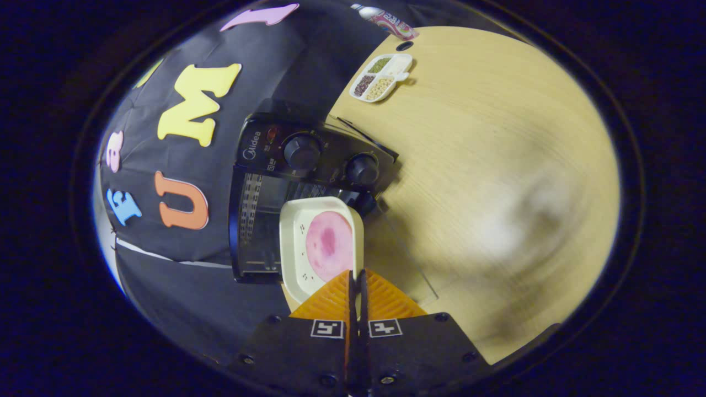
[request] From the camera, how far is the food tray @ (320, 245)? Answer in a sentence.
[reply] Relative to the camera, the food tray @ (320, 245) sits at a depth of 17.5 cm.
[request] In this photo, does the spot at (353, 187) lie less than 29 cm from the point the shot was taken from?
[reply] Yes.
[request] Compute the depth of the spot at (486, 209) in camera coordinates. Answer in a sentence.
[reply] The spot at (486, 209) has a depth from the camera of 14.6 cm.
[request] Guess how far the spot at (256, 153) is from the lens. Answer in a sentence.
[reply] From the viewpoint of this photo, the spot at (256, 153) is 13.6 cm away.
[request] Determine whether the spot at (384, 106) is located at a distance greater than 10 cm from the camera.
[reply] Yes.
